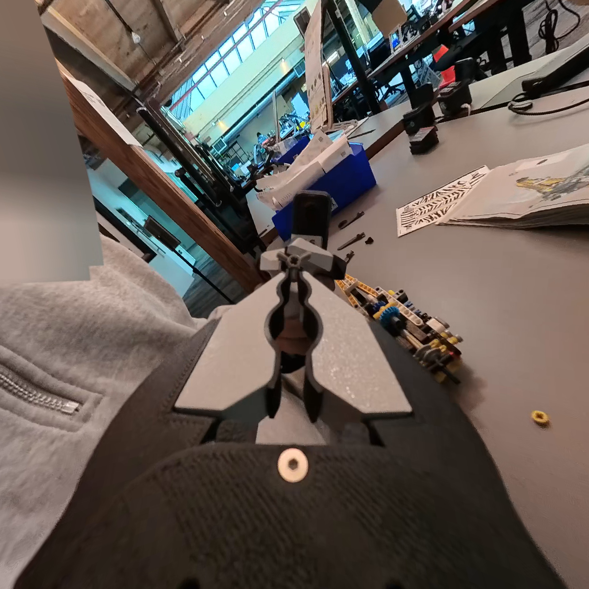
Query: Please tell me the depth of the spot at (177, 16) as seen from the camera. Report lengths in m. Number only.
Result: 4.311
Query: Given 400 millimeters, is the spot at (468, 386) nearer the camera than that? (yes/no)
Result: yes
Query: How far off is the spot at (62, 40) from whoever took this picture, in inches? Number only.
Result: 122.2
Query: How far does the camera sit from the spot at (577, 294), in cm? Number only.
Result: 20.3
